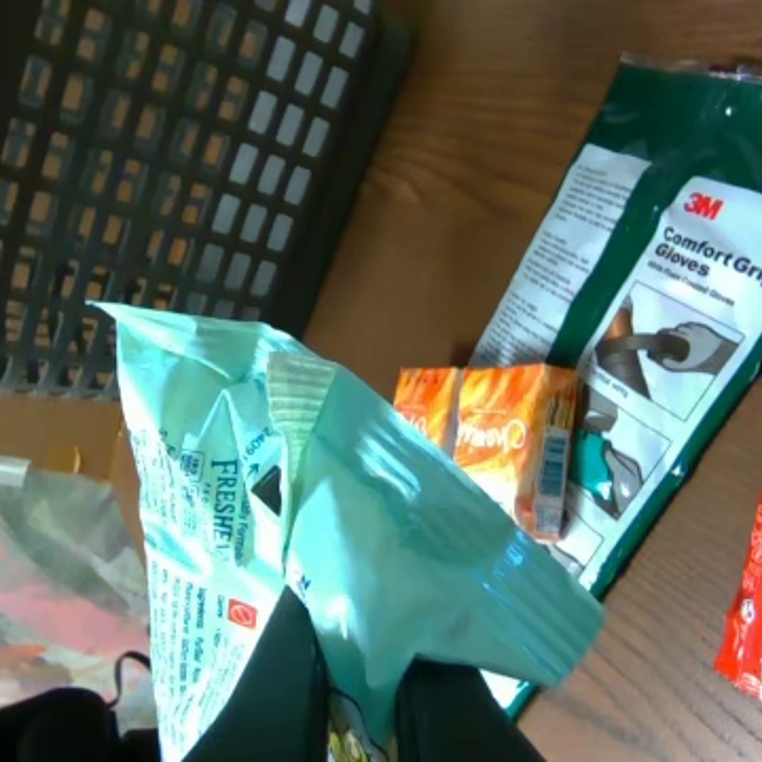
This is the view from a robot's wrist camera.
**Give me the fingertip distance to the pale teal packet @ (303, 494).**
0.9 inches.

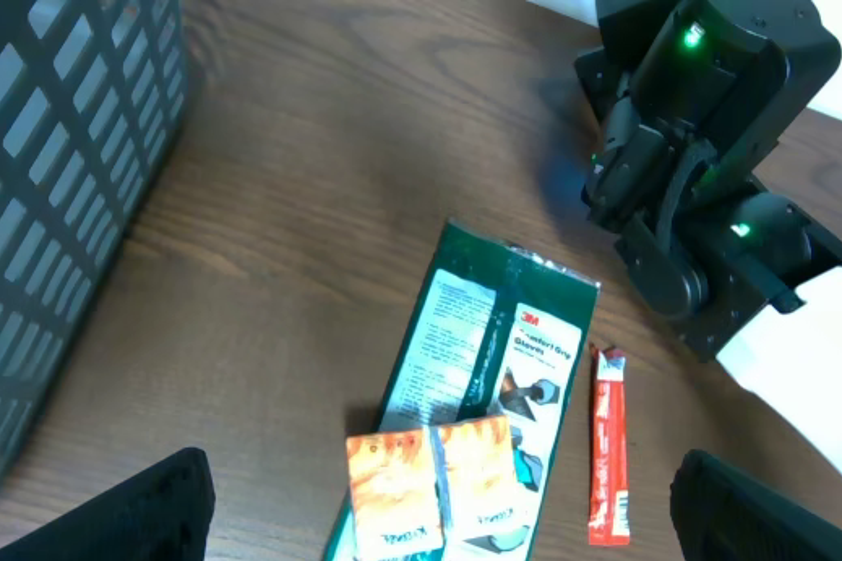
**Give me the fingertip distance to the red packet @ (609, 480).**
13.7 inches.

